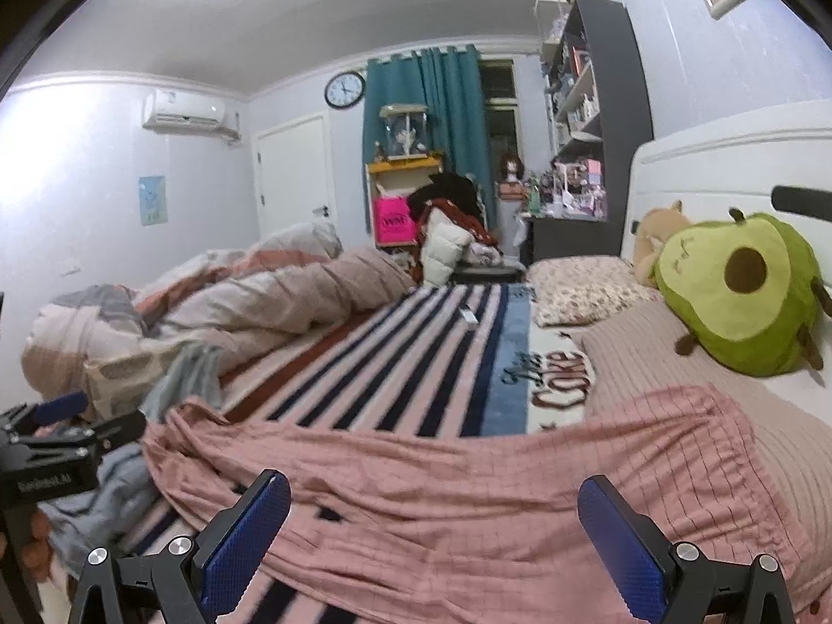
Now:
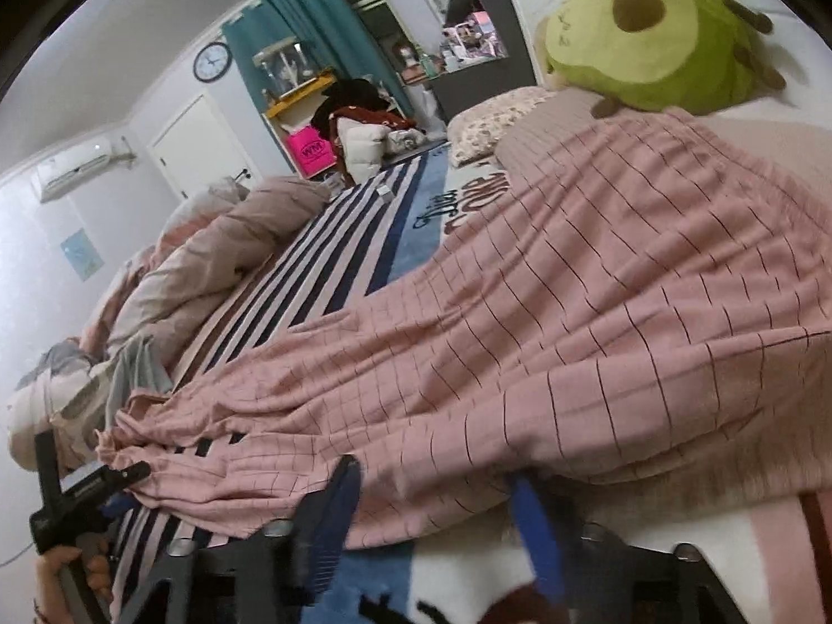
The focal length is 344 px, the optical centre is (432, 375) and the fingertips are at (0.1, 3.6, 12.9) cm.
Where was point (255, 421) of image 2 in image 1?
[360, 512]
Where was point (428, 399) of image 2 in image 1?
[534, 553]
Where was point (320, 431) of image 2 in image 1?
[435, 548]
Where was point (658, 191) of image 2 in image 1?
[710, 483]
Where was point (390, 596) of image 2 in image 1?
out of view
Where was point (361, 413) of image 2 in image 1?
[481, 549]
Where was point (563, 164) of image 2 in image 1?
[657, 420]
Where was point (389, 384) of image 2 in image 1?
[507, 536]
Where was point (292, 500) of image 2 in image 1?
[420, 599]
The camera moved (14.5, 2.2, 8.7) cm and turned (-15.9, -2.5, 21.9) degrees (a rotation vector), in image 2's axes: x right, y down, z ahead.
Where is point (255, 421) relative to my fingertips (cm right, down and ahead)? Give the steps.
Same point in image 1: (360, 512)
Lens distortion: too large to triangulate
Estimated depth ~ 28.9 cm
Right of the camera ~ -16.5 cm
Down from the camera ~ 4.3 cm
Offset = (right, down, depth) - fingertips = (-16.5, 4.3, 28.9) - (0.1, 3.6, 12.9) = (-16.6, 0.7, 16.0) cm
Is that point where the fingertips would close? no
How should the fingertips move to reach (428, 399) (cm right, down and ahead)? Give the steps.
Same point in image 1: (534, 553)
Lens distortion: too large to triangulate
Estimated depth ~ 20.3 cm
Right of the camera = (x - centre x) * depth / focal length = (428 - 432) * 20.3 / 344 = -0.2 cm
Down from the camera = (y - centre y) * depth / focal length = (399 - 375) * 20.3 / 344 = 1.4 cm
Offset = (right, down, depth) - fingertips = (-0.2, 1.4, 20.3) - (0.1, 3.6, 12.9) = (-0.3, -2.2, 7.4) cm
Is that point where the fingertips would close? no
